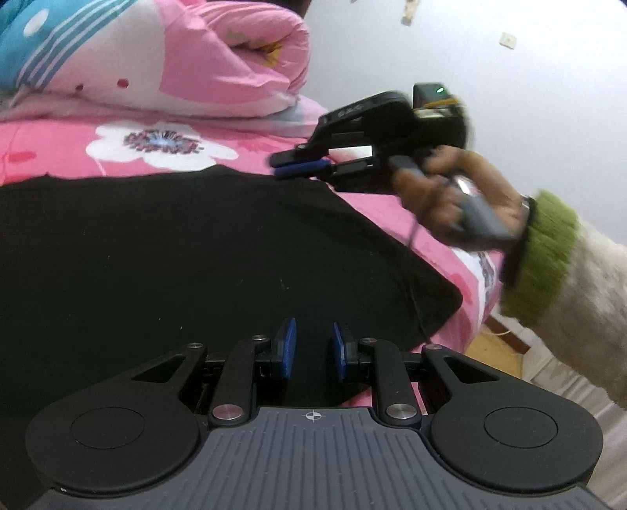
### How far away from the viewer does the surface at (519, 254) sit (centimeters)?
Approximately 19.7 cm.

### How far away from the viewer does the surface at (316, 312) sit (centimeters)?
Approximately 18.7 cm.

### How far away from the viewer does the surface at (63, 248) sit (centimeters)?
Approximately 14.0 cm.

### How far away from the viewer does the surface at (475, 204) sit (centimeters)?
Approximately 19.7 cm.

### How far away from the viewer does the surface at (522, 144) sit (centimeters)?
Approximately 104.6 cm.

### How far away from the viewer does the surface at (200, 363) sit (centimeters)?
Approximately 8.8 cm.

